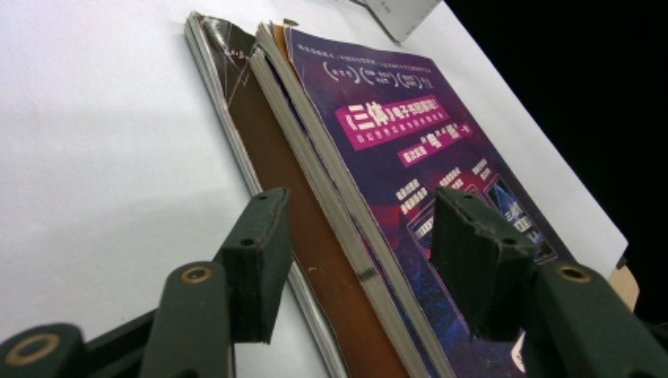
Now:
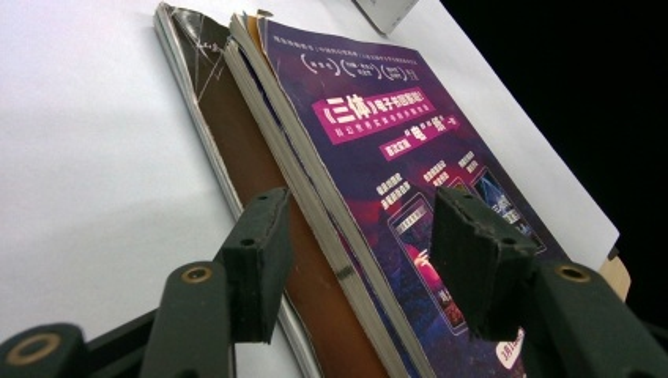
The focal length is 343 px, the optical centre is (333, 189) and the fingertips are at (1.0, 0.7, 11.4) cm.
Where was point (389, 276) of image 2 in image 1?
[410, 279]
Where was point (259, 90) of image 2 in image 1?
[284, 96]
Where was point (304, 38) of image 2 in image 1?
[325, 46]
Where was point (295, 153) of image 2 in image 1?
[319, 158]
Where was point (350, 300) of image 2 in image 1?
[372, 301]
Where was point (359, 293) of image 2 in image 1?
[381, 295]
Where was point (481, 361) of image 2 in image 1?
[497, 363]
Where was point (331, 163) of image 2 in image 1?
[354, 168]
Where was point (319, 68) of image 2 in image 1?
[340, 76]
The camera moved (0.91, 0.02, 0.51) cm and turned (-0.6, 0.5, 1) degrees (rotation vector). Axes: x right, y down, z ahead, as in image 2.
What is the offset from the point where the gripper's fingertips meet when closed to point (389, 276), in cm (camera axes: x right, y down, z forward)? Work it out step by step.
Same point in image 1: (410, 279)
Lens distortion: small
Corrected for the turn = (410, 279) rotated by (0.6, -0.5, -1) degrees = (408, 274)
Parallax in x = 408 - 389 = 19 px
Pixels from centre = 408 - 333 = 75 px
Depth = (focal length * move right - pixels from centre * move ahead) / parallax = (343 * 0.91 - 75 * 0.51) / 19 = (312.13 - 38.25) / 19 = 273.88 / 19 = 14.4 cm
Right of the camera = (x - centre x) * depth / focal length = (389 - 333) * 14.4 / 343 = 2.4 cm
Down from the camera = (y - centre y) * depth / focal length = (276 - 189) * 14.4 / 343 = 3.7 cm
From the fingertips = (right, down, depth) - fingertips = (2.4, 3.7, 14.4) - (1.0, 0.7, 11.4) = (1.4, 3.0, 3.0) cm
Is that point where the fingertips would close? no
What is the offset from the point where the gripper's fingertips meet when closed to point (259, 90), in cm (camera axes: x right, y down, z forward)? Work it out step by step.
Same point in image 1: (284, 96)
Lens distortion: small
Corrected for the turn = (284, 96) rotated by (0.6, -0.5, -1) degrees = (279, 93)
Parallax in x = 279 - 259 = 20 px
Pixels from centre = 279 - 333 = -54 px
Depth = (focal length * move right - pixels from centre * move ahead) / parallax = (343 * 0.91 - (-54) * 0.51) / 20 = (312.13 - (-27.54)) / 20 = 339.67 / 20 = 17.0 cm
Right of the camera = (x - centre x) * depth / focal length = (259 - 333) * 17.0 / 343 = -3.7 cm
Down from the camera = (y - centre y) * depth / focal length = (90 - 189) * 17.0 / 343 = -4.9 cm
From the fingertips = (right, down, depth) - fingertips = (-3.7, -4.9, 17.0) - (1.0, 0.7, 11.4) = (-4.7, -5.6, 5.6) cm
Is that point where the fingertips would close? no
